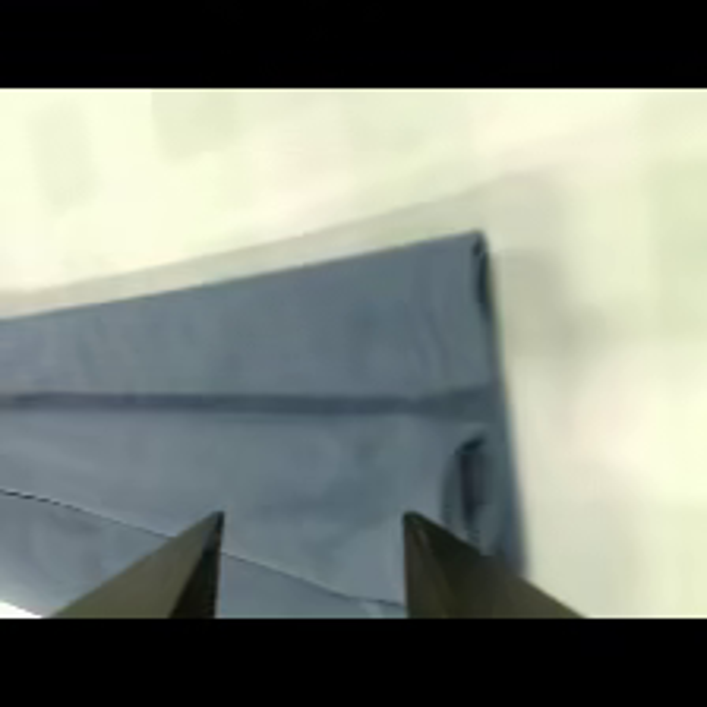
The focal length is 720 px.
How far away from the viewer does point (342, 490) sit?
24.9 centimetres

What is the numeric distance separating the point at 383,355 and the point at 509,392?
1.62 inches

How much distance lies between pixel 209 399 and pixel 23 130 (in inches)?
6.06

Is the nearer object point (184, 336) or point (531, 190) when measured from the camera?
point (531, 190)

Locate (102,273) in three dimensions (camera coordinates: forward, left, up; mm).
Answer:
(311, 88, 52)

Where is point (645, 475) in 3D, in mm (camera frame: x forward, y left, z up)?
(188, -88, -21)

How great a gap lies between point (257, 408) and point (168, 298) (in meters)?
0.058

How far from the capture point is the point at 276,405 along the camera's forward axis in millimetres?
259

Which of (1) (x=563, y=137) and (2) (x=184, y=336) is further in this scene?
(2) (x=184, y=336)

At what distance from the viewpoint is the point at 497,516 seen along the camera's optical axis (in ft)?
0.715

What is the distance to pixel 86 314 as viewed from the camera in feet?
1.038

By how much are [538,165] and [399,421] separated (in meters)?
0.086

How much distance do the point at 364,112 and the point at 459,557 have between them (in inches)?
5.18

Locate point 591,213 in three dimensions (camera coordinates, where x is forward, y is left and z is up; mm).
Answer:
(180, -71, 45)

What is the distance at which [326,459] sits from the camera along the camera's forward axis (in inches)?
9.88

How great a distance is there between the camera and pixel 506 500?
8.46 inches

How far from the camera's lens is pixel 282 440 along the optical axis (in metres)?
0.261

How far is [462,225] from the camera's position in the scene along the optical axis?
0.667ft

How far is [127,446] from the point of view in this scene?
0.318 meters

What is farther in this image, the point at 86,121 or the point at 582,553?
the point at 86,121

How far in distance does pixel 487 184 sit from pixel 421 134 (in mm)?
26
